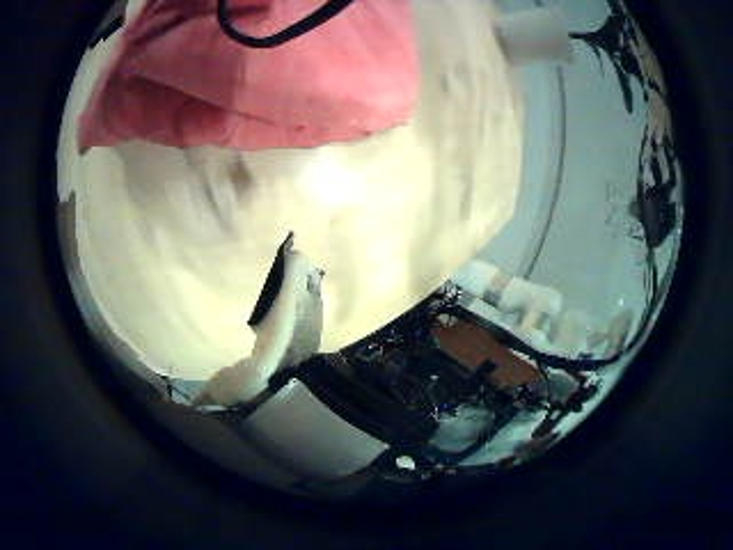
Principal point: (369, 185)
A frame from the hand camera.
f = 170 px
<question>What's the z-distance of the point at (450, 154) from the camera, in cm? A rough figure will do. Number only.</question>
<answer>24</answer>
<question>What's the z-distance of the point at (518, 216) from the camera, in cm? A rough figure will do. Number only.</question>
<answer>88</answer>
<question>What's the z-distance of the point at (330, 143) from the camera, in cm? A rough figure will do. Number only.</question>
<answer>14</answer>
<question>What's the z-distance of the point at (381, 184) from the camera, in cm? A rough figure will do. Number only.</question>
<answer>19</answer>
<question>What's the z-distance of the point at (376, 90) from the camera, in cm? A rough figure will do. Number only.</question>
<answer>10</answer>
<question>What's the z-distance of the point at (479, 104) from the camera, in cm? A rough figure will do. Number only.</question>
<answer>27</answer>
